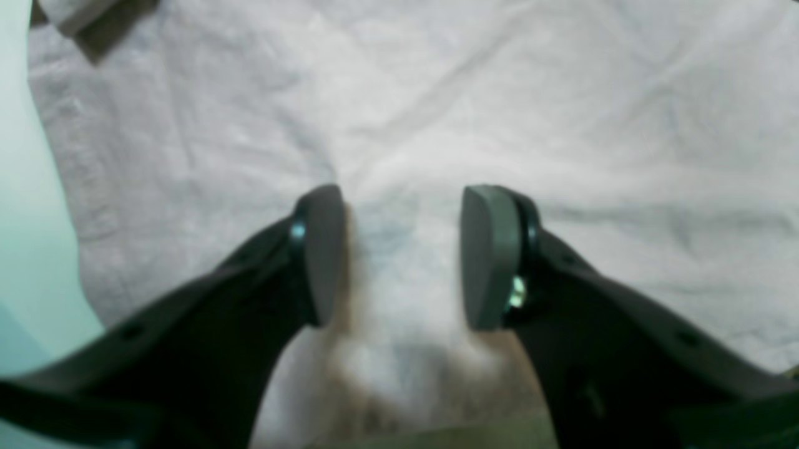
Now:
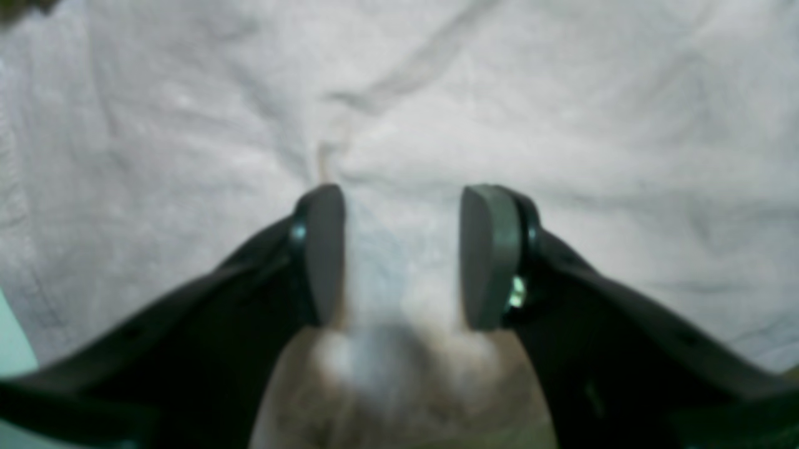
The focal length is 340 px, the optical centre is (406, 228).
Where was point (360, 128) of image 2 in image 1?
[379, 157]
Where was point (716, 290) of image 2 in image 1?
[702, 294]
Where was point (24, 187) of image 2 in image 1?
[117, 208]
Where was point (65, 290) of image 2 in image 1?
[145, 290]
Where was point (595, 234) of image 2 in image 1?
[584, 243]
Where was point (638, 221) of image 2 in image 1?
[624, 231]
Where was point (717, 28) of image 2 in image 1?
[688, 63]
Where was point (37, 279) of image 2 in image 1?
[123, 282]
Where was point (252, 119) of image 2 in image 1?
[293, 152]
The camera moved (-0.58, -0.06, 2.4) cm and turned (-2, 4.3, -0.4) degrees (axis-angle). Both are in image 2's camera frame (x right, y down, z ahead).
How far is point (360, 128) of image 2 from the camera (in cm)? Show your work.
Same point in image 1: (379, 157)
Lens distortion: small
Without the rotation = (379, 157) rotated by (2, -4.3, 0.4) degrees = (353, 144)
Shift in y = 144 − 128 = 16 px
Pixels from centre = 144 − 228 = -84 px
Depth = (focal length × move down − pixels from centre × move ahead) ÷ shift = (340 × (-0.06) − (-84) × 2.4) ÷ 16 = (-20.4 − (-201.6)) ÷ 16 = 181.2 ÷ 16 = 11.3 cm
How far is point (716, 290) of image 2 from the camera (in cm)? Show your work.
Same point in image 1: (702, 294)
Lens distortion: small
Without the rotation = (702, 294) rotated by (2, -4.3, 0.4) degrees = (658, 280)
Shift in x = 658 − 716 = -58 px
Pixels from centre = 658 − 406 = 252 px
Depth = (focal length × move right − pixels from centre × move ahead) ÷ shift = (340 × (-0.58) − 252 × 2.4) ÷ (-58) = (-197.2 − 604.8) ÷ (-58) = -802 ÷ (-58) = 13.8 cm
